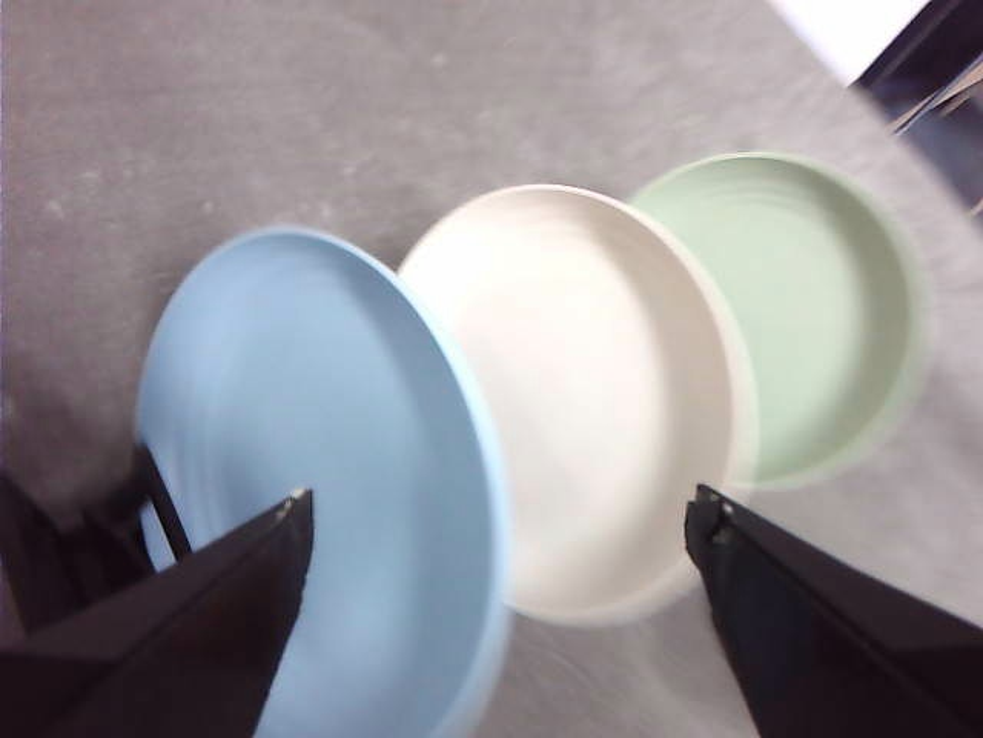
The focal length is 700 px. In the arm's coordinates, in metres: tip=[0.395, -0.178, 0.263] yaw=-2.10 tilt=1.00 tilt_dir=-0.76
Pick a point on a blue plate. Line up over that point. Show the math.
Blue plate: at (315, 478)
Going straight down, the gripper lands at: (356, 677)
Gap right in the picture ≈ -0.027 m
Gap up in the picture ≈ 0.070 m
Picture right, in the arm's axes = (cos(yaw), sin(yaw)) = (cos(-2.10), sin(-2.10)) = (-0.505, -0.863)
Picture up, in the arm's axes = (-sin(yaw), cos(yaw)) = (0.863, -0.505)
Move = gap right × picture right + gap up × picture up = -0.027 × (-0.505, -0.863) + 0.070 × (0.863, -0.505) = (0.074, -0.012) m
Target = tip + move = (0.395, -0.178) + (0.074, -0.012) = (0.469, -0.190) m
Length of the move = √(0.074² + (-0.012)²) = 0.075 m
Lined up before the move (within 0.02 m)? 0.075 ≥ 0.02, so no
